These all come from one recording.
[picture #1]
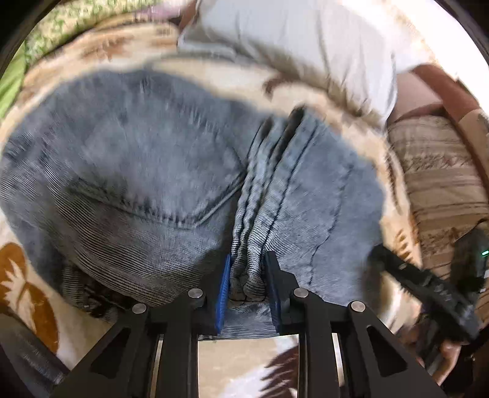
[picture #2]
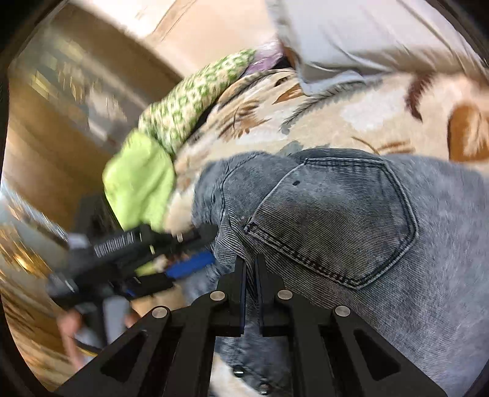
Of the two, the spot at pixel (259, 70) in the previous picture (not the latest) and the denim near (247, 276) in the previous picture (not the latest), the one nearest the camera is the denim near (247, 276) in the previous picture (not the latest).
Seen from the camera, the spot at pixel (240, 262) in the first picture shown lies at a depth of 0.114 m.
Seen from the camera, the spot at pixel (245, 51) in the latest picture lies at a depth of 0.508 m.
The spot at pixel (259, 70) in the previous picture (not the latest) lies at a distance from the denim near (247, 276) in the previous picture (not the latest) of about 0.363 m.
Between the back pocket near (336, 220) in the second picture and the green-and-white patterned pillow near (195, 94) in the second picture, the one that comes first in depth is the back pocket.
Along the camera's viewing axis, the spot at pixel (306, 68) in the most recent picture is 0.299 m out.
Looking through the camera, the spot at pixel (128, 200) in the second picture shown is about 0.394 m away.
